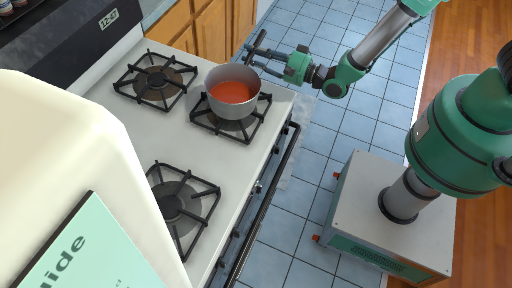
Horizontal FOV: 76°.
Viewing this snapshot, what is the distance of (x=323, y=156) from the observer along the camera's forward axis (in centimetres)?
207.9

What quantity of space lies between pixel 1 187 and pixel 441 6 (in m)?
3.866

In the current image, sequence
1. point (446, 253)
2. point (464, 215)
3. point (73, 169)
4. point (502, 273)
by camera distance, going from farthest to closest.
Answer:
point (464, 215) → point (502, 273) → point (446, 253) → point (73, 169)

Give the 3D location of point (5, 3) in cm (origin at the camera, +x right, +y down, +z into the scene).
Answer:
(-62.6, -35.1, 81.5)

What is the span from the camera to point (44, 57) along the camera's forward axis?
2.813ft

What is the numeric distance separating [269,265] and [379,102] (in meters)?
1.434

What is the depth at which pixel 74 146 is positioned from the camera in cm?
8.5

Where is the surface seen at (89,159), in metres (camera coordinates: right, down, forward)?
(-0.045, 0.004, 0.087)

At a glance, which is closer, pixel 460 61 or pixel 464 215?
pixel 464 215

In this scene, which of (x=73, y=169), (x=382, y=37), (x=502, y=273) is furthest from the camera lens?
(x=502, y=273)

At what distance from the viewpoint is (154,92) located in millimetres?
1091

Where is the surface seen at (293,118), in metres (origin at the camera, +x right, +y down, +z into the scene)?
(0.256, -0.174, 2.227)

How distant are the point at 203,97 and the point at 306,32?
1984 millimetres

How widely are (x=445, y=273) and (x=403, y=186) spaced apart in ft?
1.394

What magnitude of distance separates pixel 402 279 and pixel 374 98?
128.7 cm

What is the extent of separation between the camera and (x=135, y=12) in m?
1.118

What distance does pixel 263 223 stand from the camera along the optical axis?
5.901 feet

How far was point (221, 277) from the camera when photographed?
3.440 ft

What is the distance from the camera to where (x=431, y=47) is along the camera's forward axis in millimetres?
2803

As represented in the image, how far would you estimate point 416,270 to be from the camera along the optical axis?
148.7 centimetres

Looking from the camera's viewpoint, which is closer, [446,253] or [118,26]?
[118,26]

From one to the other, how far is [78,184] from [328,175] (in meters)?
1.988

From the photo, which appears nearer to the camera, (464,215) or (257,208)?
(257,208)
